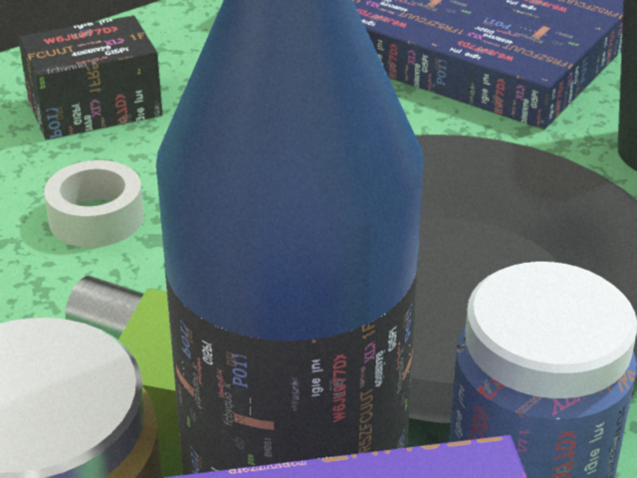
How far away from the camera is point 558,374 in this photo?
16.52 inches

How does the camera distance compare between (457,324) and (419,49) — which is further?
(419,49)

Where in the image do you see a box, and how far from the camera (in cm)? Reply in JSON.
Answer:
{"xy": [91, 77], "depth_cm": 71.1}

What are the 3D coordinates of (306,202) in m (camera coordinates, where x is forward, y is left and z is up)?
(0.348, 0.003, 0.009)

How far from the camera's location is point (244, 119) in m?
0.34

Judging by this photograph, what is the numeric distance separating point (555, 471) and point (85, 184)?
0.32 metres

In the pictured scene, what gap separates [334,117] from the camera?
1.131ft

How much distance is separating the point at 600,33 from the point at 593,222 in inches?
6.49

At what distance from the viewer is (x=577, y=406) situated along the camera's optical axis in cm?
42.9

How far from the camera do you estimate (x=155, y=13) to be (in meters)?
0.84

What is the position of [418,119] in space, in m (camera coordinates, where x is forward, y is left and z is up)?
(0.740, -0.055, 0.066)

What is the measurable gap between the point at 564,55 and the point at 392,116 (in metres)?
0.40

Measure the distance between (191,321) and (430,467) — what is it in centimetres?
9.4

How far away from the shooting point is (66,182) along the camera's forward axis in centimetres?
66.3

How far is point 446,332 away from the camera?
23.39 inches

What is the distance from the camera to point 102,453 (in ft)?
1.35

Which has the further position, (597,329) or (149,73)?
(149,73)

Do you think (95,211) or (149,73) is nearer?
(95,211)
